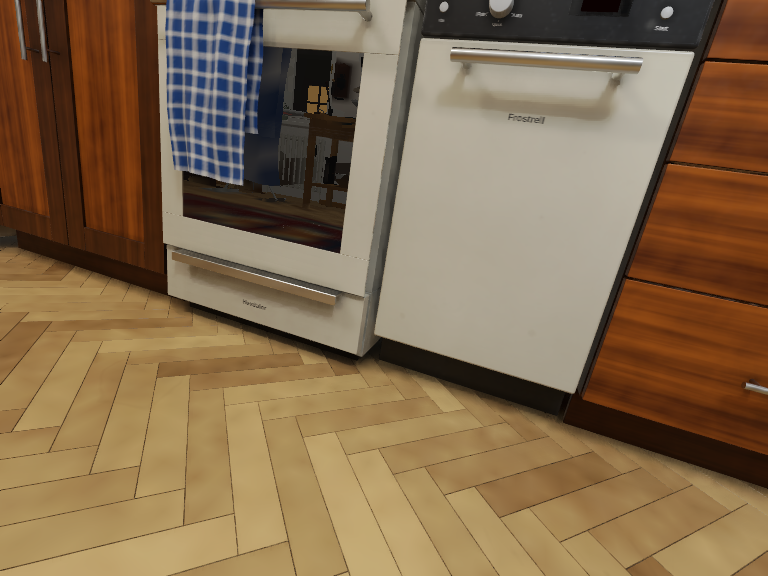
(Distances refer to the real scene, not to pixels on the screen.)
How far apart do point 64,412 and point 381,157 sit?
0.73 metres

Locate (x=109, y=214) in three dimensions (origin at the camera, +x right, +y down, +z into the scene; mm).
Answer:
(-805, -216, 1095)

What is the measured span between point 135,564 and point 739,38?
3.528 ft

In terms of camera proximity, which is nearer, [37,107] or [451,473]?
[451,473]

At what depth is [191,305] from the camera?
1125mm

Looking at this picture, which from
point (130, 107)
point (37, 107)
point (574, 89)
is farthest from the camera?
point (37, 107)

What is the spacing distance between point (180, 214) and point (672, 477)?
1.25 meters

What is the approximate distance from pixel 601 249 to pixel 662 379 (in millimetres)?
268

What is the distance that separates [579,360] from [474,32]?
2.116 feet

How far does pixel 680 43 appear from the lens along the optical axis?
0.58 m

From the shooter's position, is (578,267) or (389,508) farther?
(578,267)

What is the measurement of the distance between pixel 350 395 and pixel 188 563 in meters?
0.42

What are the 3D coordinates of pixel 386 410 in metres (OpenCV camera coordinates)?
(0.005, 0.259, 0.790)

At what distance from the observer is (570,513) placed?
1.985 ft

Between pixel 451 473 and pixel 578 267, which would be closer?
pixel 451 473

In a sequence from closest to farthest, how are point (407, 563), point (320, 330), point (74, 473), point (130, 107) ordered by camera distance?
1. point (407, 563)
2. point (74, 473)
3. point (320, 330)
4. point (130, 107)

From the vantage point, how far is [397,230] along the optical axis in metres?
0.81

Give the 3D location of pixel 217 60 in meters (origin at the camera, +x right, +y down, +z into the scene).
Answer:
(-0.334, -0.456, 0.748)

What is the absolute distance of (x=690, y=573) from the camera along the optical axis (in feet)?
1.76

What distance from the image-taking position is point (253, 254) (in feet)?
3.01

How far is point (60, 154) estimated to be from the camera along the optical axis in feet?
3.59

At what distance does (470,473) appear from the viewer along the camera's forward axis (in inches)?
25.79

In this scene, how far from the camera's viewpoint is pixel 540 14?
0.63m
